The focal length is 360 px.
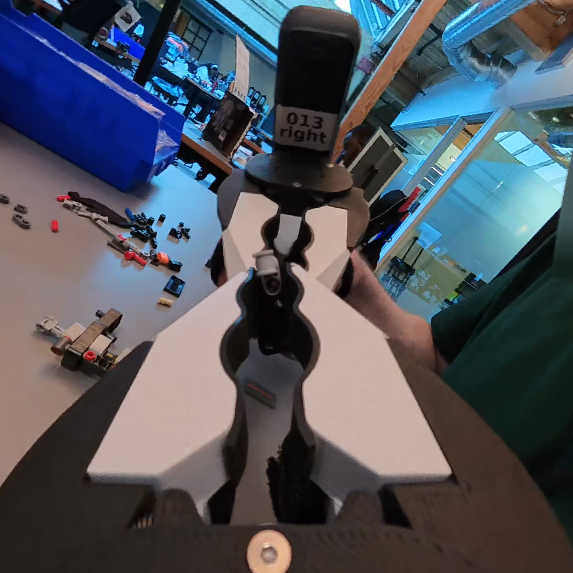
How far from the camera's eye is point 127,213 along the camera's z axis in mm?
412

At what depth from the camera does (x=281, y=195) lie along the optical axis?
231mm

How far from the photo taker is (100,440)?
66 millimetres

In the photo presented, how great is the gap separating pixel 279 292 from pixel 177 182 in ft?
1.963

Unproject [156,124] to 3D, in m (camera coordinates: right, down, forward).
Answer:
(-0.152, -0.187, 0.422)

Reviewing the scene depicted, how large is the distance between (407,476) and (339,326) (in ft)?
0.145

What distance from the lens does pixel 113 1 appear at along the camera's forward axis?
2076 mm

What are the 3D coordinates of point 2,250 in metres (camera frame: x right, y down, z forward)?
(-0.199, -0.024, 0.243)

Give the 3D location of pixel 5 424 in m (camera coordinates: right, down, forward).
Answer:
(-0.128, 0.063, 0.154)

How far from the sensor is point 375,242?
2311 mm

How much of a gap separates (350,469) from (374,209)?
2325 mm

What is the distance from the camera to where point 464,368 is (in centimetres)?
32.6

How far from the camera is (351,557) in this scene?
47mm

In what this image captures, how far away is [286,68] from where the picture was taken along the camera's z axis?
0.214m

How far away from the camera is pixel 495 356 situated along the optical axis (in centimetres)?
30.5
